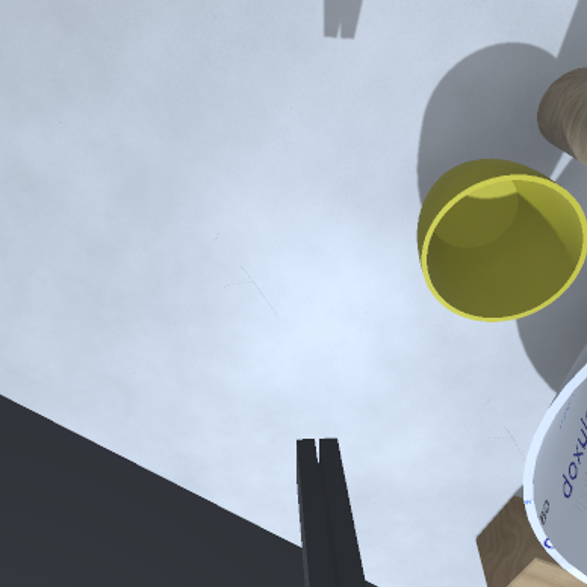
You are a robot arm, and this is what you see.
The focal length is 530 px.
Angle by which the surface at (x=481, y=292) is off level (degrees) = 85
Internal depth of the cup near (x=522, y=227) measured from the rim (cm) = 5.1
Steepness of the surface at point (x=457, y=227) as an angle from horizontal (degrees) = 0
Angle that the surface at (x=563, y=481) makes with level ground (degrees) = 58
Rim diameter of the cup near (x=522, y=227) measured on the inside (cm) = 5.2
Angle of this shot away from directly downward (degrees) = 27
